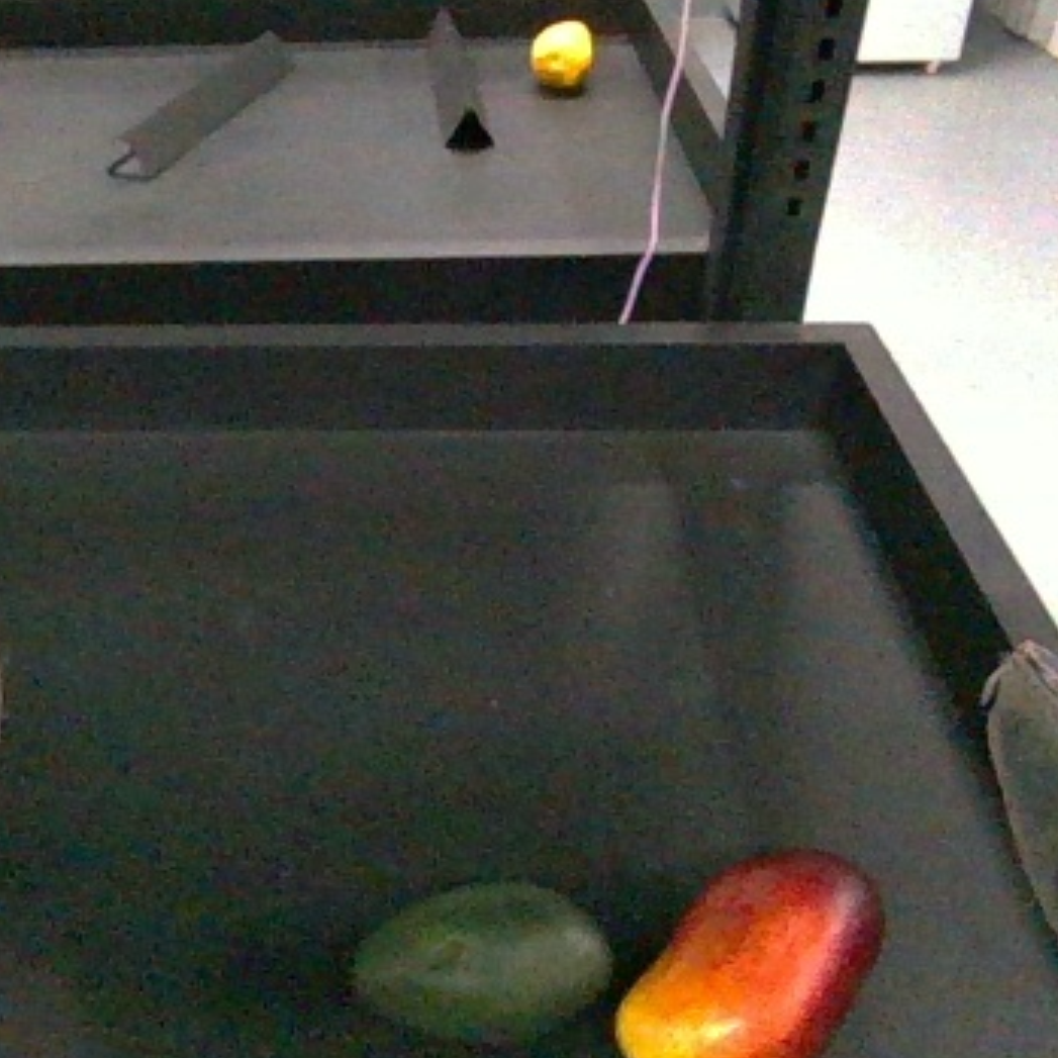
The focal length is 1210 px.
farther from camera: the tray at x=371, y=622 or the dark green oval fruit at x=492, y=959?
The tray
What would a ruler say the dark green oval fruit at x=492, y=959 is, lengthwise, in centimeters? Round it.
Approximately 10 cm
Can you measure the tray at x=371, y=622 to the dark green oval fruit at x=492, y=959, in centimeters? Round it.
Approximately 24 cm
